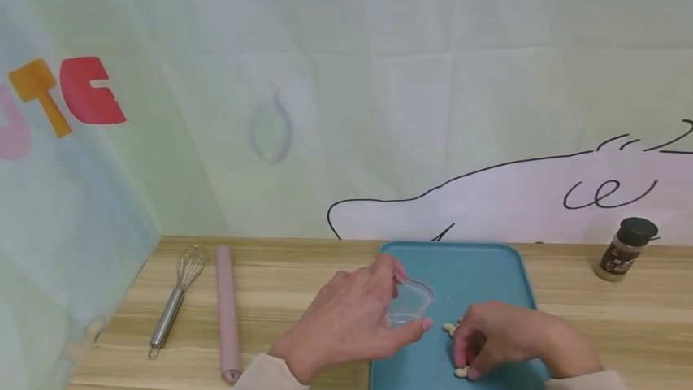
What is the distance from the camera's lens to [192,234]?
0.698 m

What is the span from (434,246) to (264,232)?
0.963ft

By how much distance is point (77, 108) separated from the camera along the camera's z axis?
0.536 m

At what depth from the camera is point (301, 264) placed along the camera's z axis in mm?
637

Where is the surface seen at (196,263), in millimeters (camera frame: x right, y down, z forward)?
(-249, 127, 636)

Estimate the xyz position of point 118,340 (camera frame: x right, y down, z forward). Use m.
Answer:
(-0.325, 0.229, 0.530)

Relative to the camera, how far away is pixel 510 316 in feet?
1.361

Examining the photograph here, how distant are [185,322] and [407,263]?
35.0 centimetres

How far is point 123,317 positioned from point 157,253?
5.50 inches

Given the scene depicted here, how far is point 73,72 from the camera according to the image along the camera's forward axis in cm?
50.9

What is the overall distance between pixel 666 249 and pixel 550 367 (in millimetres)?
395

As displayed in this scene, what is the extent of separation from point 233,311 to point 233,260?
0.128m

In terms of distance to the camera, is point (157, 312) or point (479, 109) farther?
point (157, 312)

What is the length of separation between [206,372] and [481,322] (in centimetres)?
34.9

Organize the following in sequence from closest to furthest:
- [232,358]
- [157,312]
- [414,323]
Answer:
1. [414,323]
2. [232,358]
3. [157,312]

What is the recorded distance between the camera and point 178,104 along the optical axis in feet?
1.761

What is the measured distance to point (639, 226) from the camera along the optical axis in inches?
21.26

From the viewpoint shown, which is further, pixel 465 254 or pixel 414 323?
pixel 465 254

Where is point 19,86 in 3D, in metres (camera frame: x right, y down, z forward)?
(-0.362, -0.133, 0.441)

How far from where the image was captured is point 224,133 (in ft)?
1.846

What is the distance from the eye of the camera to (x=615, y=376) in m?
0.355

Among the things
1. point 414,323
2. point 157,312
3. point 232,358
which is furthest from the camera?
point 157,312
